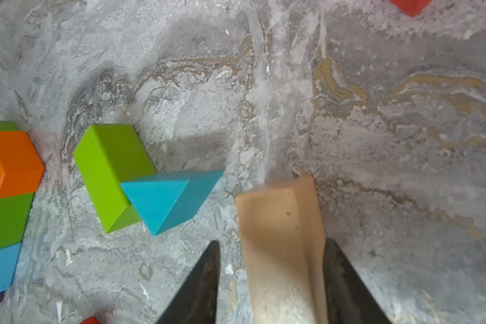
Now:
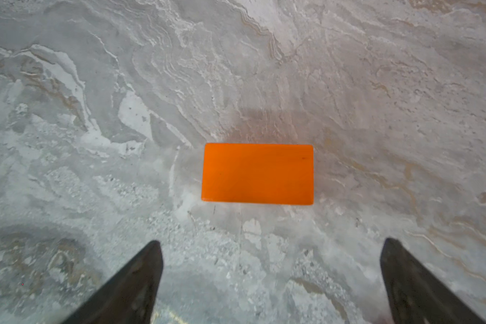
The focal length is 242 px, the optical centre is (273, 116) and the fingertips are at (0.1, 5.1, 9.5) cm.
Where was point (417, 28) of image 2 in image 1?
out of view
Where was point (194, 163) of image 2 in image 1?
out of view
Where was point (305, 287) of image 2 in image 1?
out of view
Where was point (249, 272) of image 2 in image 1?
out of view
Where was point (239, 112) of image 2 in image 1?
out of view
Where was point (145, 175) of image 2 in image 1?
out of view
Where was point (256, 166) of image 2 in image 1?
out of view
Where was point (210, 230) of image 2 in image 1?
out of view
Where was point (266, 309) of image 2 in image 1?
[231, 0]
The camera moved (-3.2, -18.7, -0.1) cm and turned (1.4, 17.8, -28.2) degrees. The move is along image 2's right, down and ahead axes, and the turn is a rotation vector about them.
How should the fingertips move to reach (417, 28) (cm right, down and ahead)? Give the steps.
Match in image 1: out of view, so can't triangulate
Depth ~ 16.7 cm
Right of the camera ~ 9.9 cm
Down from the camera ~ -5.7 cm
Offset = (right, down, depth) - fingertips = (9.9, -5.7, 16.7) - (0.1, 5.1, 9.5) = (9.8, -10.8, 7.2) cm
Between the fingers? no
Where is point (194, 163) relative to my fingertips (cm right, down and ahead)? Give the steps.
Match in image 1: out of view, so can't triangulate
Depth ~ 16.3 cm
Right of the camera ~ -5.3 cm
Down from the camera ~ 2.9 cm
Offset = (right, down, depth) - fingertips = (-5.3, 2.9, 16.3) - (0.1, 5.1, 9.5) = (-5.4, -2.2, 6.8) cm
Between the fingers? no
